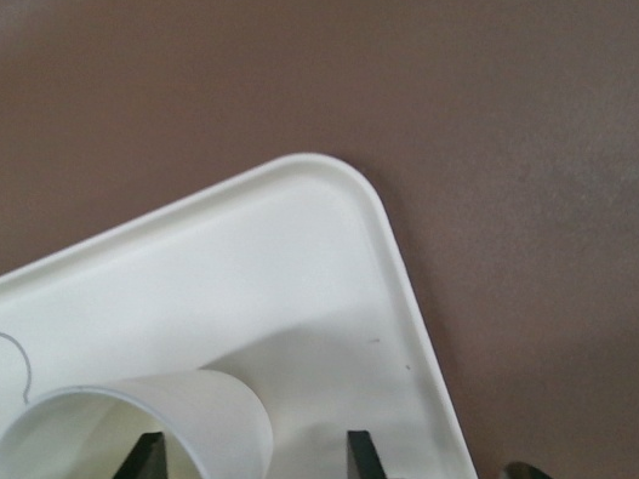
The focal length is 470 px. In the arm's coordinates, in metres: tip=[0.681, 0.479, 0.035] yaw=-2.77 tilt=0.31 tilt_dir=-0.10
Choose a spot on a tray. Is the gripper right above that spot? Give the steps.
Tray: pixel (267, 278)
Going straight down, the gripper lands at: (254, 450)
Error right in the picture ≈ -0.004 m
Error up in the picture ≈ 0.061 m
Picture right, in the arm's axes = (cos(yaw), sin(yaw)) = (cos(-2.77), sin(-2.77)) = (-0.932, -0.363)
Picture up, in the arm's axes = (-sin(yaw), cos(yaw)) = (0.363, -0.932)
Move = error right * picture right + error up * picture up = -0.004 * (-0.932, -0.363) + 0.061 * (0.363, -0.932) = (0.026, -0.055) m
New position = tip + move = (0.681, 0.479) + (0.026, -0.055) = (0.707, 0.424) m
Distance to move = sqrt(0.026^2 + (-0.055)^2) = 0.061 m
Lined up (within 0.02 m)? 0.061 >= 0.02, so no
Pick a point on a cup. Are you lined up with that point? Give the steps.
Cup: pixel (66, 446)
Going straight down, the gripper lands at: (254, 450)
Error right in the picture ≈ -0.065 m
Error up in the picture ≈ 0.002 m
Picture right, in the arm's axes = (cos(yaw), sin(yaw)) = (cos(-2.77), sin(-2.77)) = (-0.932, -0.363)
Picture up, in the arm's axes = (-sin(yaw), cos(yaw)) = (0.363, -0.932)
Move = error right * picture right + error up * picture up = -0.065 * (-0.932, -0.363) + 0.002 * (0.363, -0.932) = (0.061, 0.022) m
New position = tip + move = (0.681, 0.479) + (0.061, 0.022) = (0.742, 0.501) m
Distance to move = sqrt(0.061^2 + 0.022^2) = 0.065 m
Lined up (within 0.02 m)? 0.065 >= 0.02, so no
